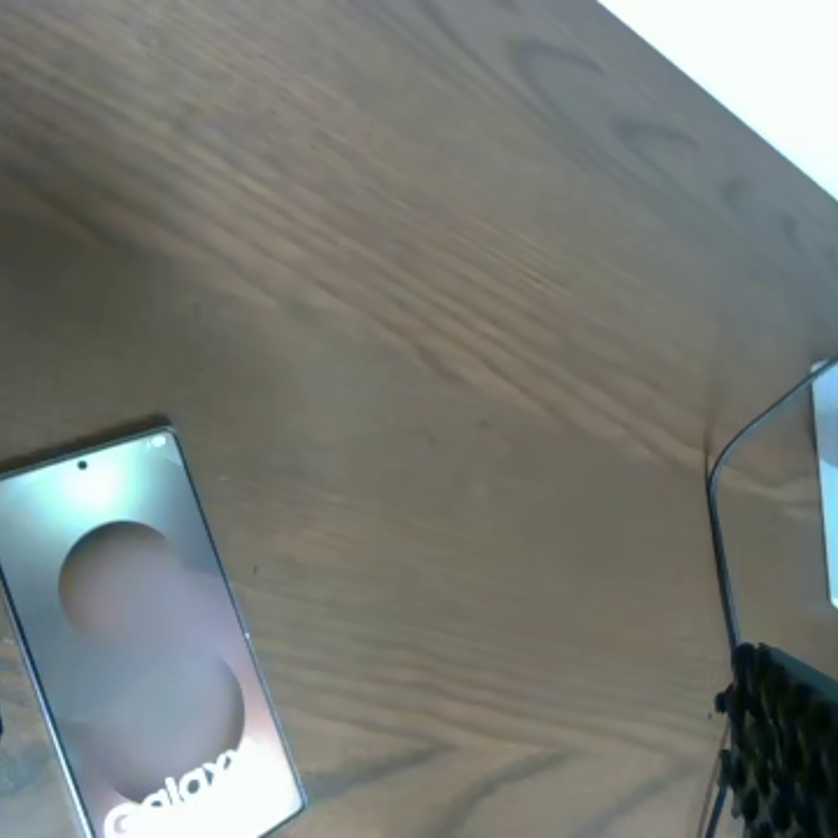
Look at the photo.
the phone at (133, 638) left-right relation to gripper: left
the phone at (133, 638) along-axis offset from fingertips: 14.3 centimetres
